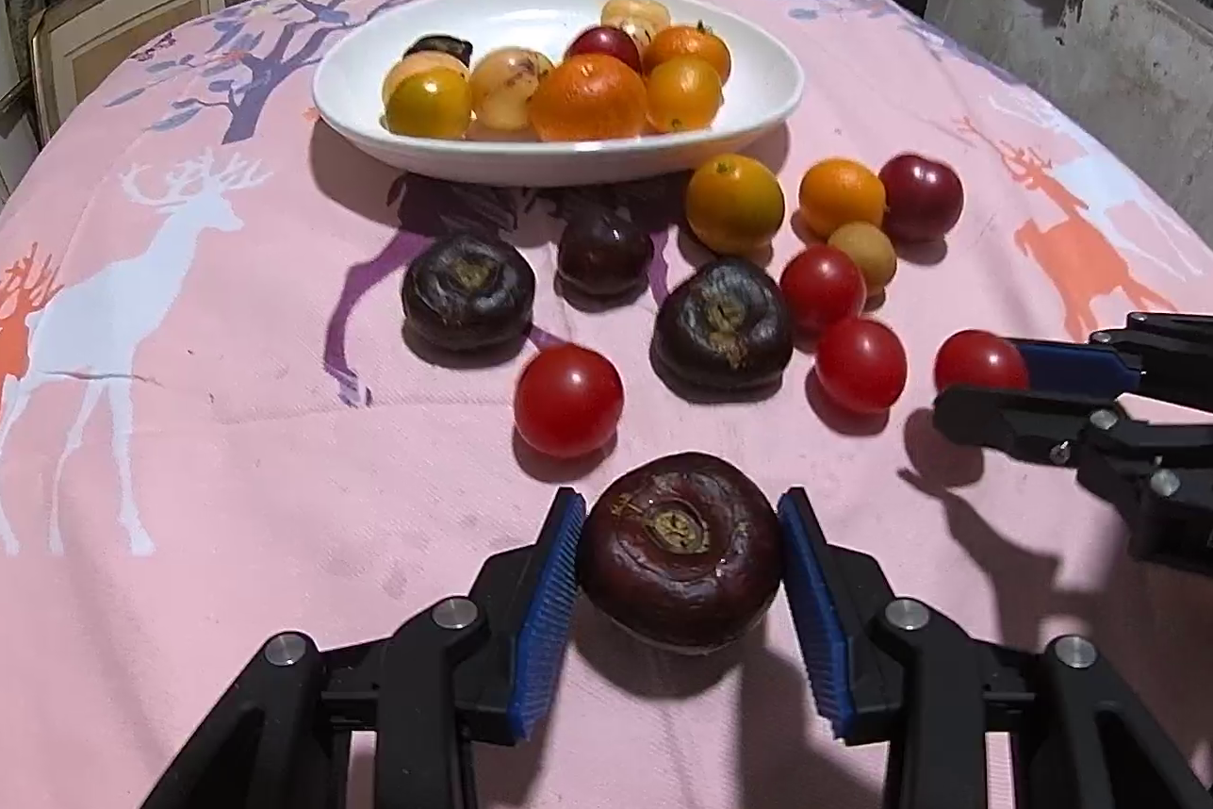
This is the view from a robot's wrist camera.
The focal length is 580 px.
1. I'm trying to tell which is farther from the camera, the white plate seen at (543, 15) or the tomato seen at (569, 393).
the white plate
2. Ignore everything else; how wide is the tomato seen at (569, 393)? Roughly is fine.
about 3 centimeters
